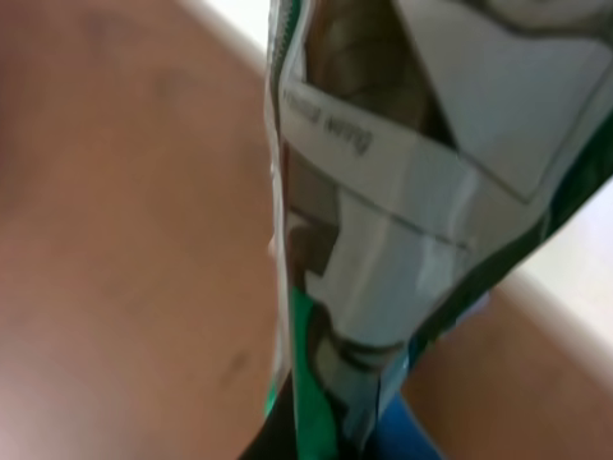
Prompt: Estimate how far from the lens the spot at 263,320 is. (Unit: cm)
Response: roughly 39.3 centimetres

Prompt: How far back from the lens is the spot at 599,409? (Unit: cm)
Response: roughly 49.2 centimetres

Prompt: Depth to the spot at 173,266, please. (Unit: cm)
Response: roughly 38.1 centimetres

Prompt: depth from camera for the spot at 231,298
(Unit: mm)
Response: roughly 390 millimetres

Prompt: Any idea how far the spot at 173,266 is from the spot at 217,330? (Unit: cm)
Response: roughly 7.0 centimetres

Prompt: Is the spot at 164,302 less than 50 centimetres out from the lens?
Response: yes

